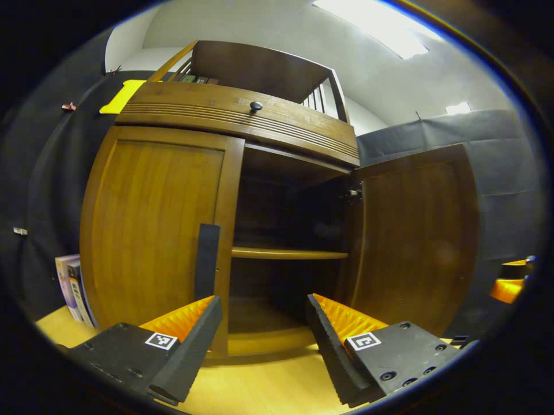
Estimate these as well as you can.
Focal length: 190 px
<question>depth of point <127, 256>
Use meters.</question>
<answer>0.218 m</answer>
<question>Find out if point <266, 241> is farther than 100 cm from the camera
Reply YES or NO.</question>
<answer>NO</answer>
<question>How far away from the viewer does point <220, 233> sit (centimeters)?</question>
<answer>28.8 cm</answer>
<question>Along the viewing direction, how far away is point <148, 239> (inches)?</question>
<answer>9.4 in</answer>
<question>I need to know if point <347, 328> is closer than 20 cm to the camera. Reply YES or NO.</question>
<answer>YES</answer>
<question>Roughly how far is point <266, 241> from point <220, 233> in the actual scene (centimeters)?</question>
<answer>38.3 cm</answer>
